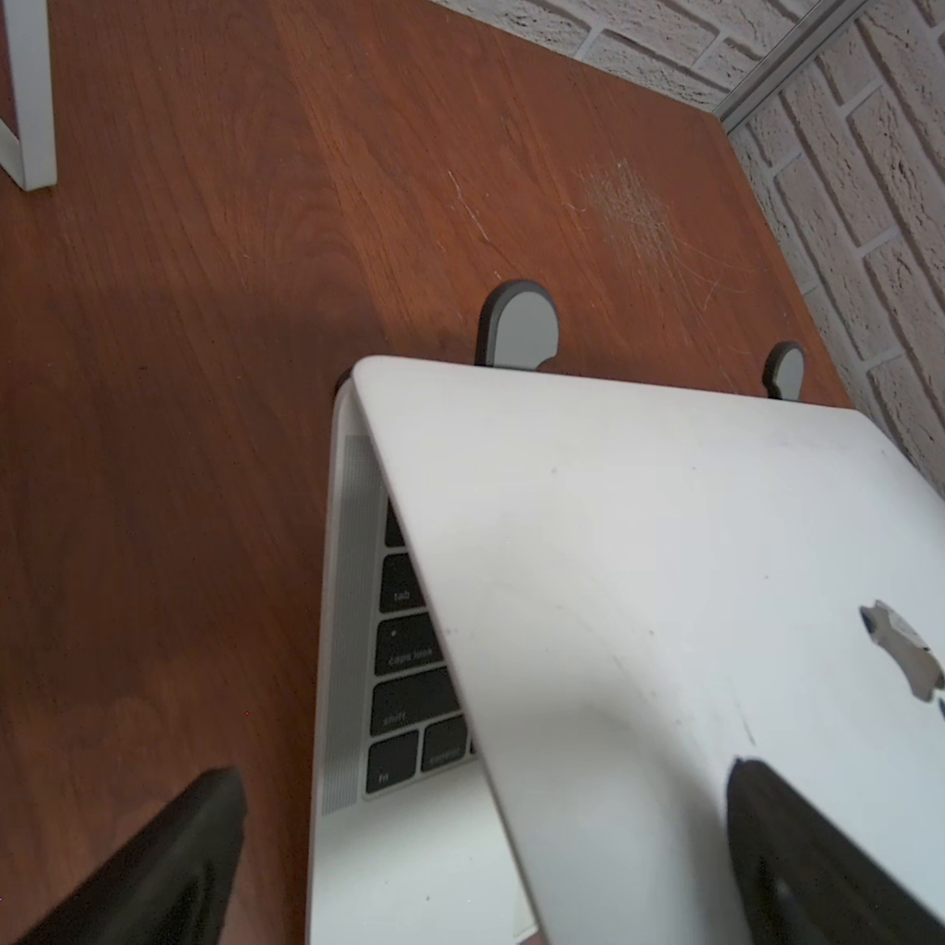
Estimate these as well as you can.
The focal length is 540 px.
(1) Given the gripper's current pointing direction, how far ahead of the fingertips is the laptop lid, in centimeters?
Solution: 5.5
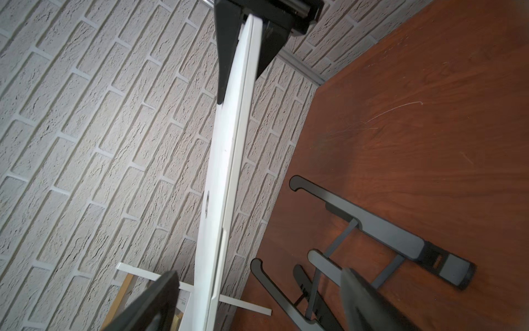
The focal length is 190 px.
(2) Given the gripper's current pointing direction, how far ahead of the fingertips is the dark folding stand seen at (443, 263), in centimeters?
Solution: 8.2
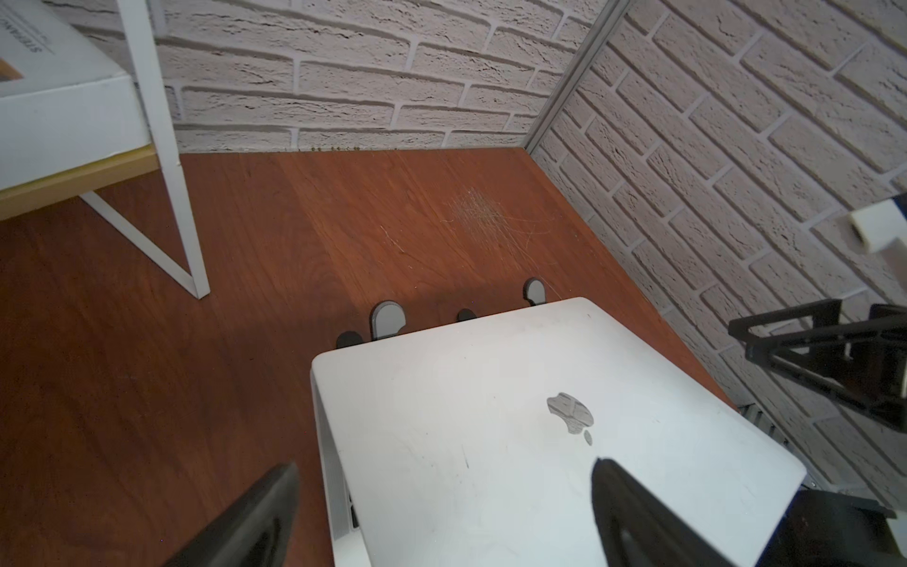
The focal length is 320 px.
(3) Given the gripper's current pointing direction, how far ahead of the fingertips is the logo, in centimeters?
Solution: 10.7
